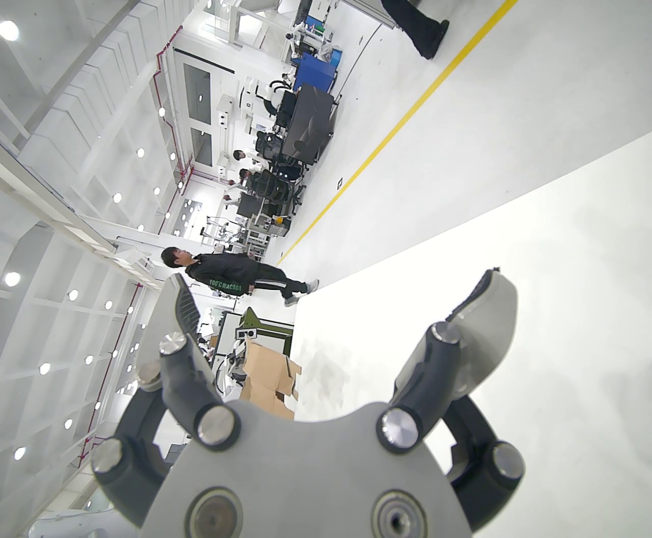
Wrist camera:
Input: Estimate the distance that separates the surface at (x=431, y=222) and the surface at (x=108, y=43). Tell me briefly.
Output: About 604 centimetres apart.
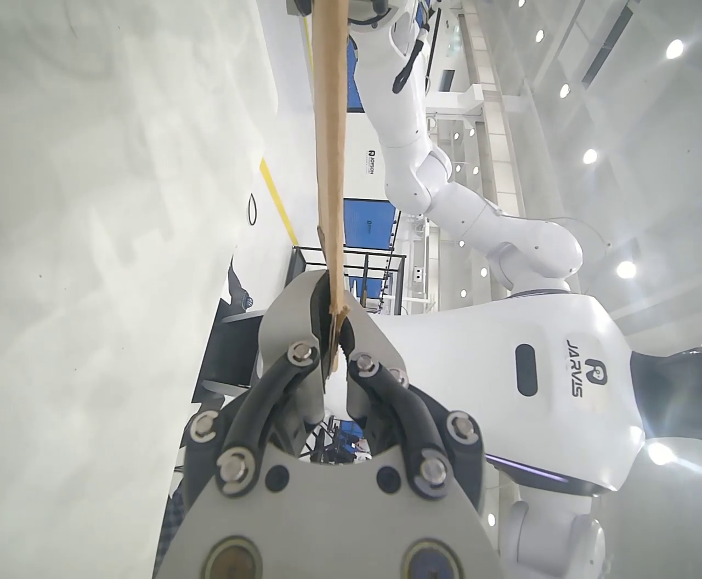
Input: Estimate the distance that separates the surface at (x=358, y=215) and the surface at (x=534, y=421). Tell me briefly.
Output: About 381 centimetres apart.
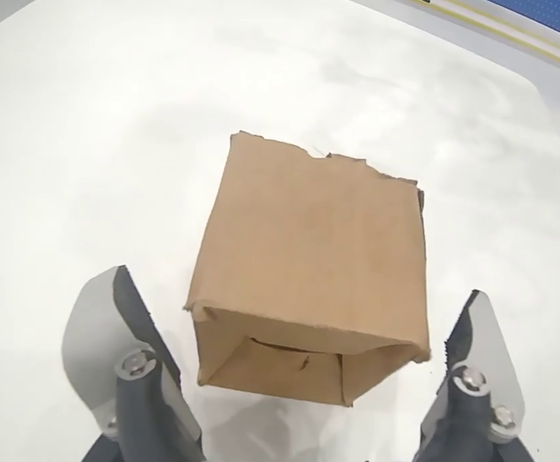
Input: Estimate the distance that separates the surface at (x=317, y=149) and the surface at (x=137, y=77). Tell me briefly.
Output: About 15 centimetres apart.
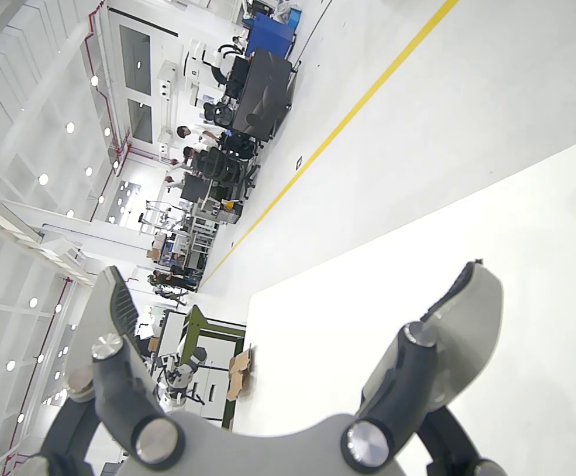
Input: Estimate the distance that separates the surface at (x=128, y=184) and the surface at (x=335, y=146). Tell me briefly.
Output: About 583 centimetres apart.
